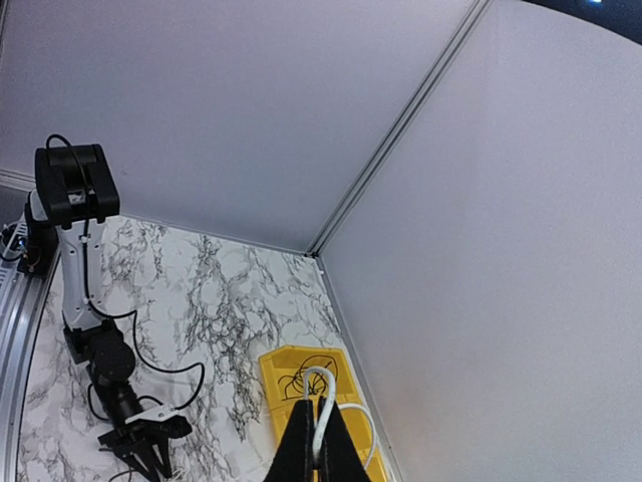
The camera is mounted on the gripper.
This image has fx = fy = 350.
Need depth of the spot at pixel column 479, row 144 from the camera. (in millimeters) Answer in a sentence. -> The depth at the spot at pixel column 479, row 144 is 666 millimeters.
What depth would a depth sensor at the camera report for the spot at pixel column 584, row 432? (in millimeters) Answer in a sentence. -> Looking through the camera, the spot at pixel column 584, row 432 is about 357 millimeters away.
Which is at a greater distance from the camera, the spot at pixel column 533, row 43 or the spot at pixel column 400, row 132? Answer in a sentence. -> Of the two, the spot at pixel column 533, row 43 and the spot at pixel column 400, row 132, the farther is the spot at pixel column 400, row 132.
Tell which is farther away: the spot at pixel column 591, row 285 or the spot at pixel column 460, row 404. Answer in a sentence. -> Ranking the spot at pixel column 591, row 285 and the spot at pixel column 460, row 404 by depth, the farther comes out as the spot at pixel column 460, row 404.
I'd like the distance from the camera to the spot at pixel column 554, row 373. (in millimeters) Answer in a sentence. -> The spot at pixel column 554, row 373 lies at roughly 435 millimeters from the camera.
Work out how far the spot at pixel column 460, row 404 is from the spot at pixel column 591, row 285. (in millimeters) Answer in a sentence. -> The 3D distance between the spot at pixel column 460, row 404 and the spot at pixel column 591, row 285 comes to 326 millimeters.
